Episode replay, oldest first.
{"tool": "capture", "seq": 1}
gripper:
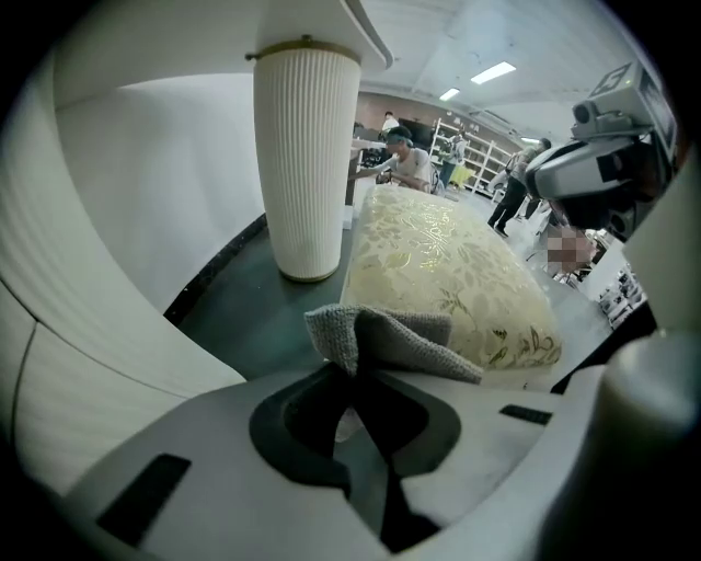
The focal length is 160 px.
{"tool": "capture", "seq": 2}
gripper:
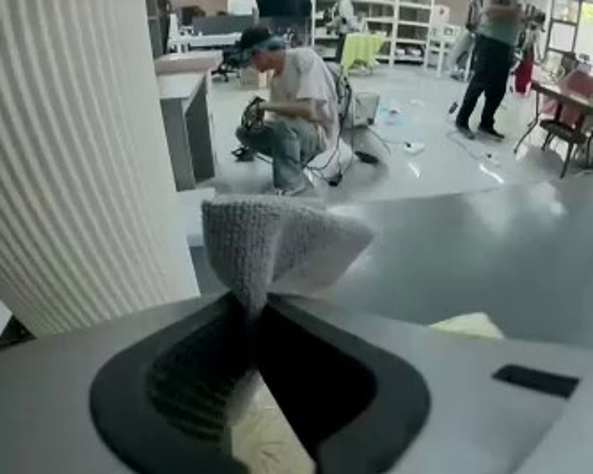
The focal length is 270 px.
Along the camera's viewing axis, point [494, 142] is 228 centimetres out.
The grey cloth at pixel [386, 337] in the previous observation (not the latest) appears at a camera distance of 9 centimetres.
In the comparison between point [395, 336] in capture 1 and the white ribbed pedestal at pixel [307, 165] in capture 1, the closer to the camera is point [395, 336] in capture 1.
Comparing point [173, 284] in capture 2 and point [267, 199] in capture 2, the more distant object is point [173, 284] in capture 2.
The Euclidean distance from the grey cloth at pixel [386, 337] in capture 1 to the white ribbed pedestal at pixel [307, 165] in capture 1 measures 44 centimetres.
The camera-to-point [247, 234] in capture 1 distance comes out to 76 centimetres.
